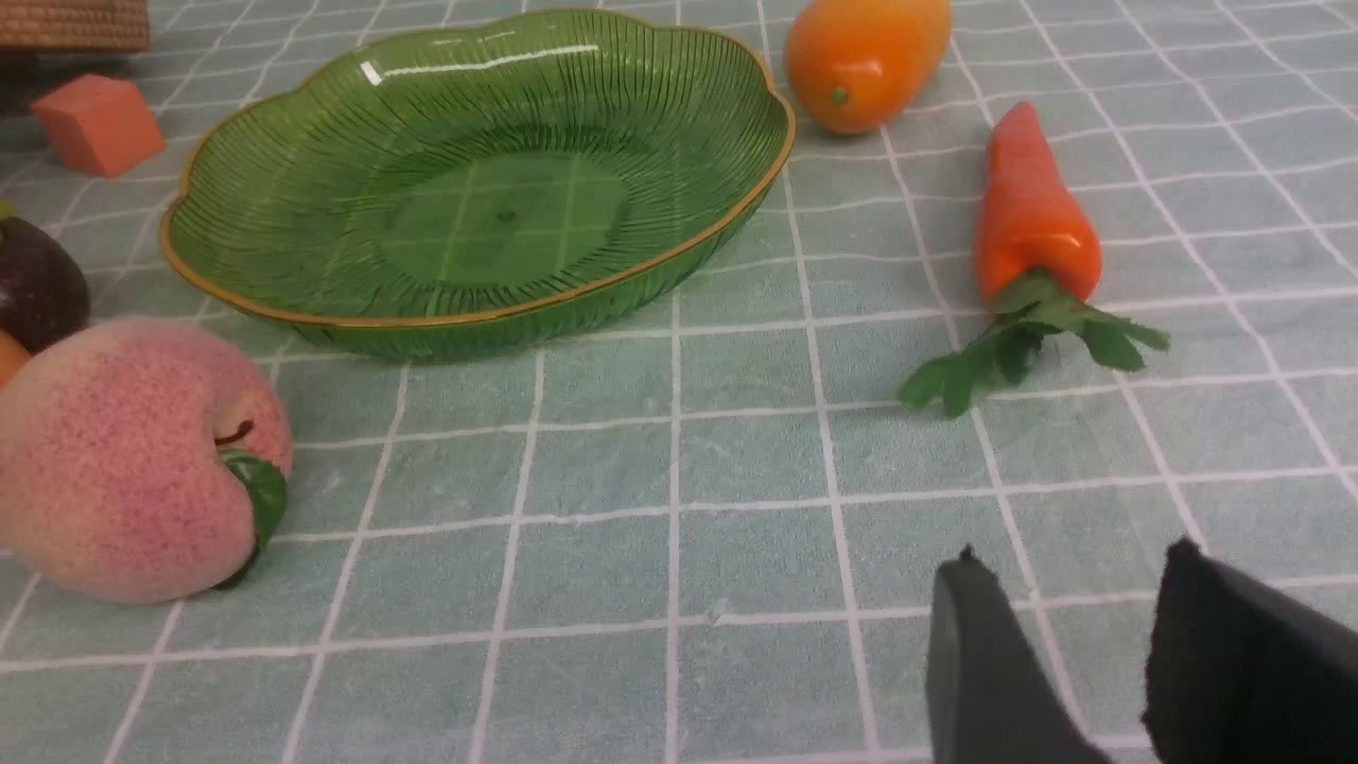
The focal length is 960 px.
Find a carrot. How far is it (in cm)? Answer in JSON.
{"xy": [1030, 212], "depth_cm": 31.5}
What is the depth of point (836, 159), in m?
0.421
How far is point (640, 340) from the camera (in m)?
0.341
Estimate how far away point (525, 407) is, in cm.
32.2
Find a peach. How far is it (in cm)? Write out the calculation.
Position in the image: (127, 457)
Opposite edges: (146, 318), (146, 603)
Span in pixels = 603 − 318 = 285 px
Actual span ≈ 7.6 cm
Depth = focal length × actual span / span in pixels = 960 × 7.6 / 285 = 25.6 cm
